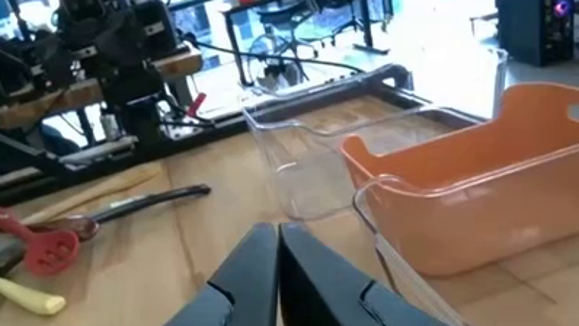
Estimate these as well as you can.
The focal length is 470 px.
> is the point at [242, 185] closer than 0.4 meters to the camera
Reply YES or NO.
NO.
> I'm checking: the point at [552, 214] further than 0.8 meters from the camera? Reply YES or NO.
NO.
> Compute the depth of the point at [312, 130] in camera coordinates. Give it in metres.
~0.708 meters.
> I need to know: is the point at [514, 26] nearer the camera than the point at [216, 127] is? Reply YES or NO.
NO.
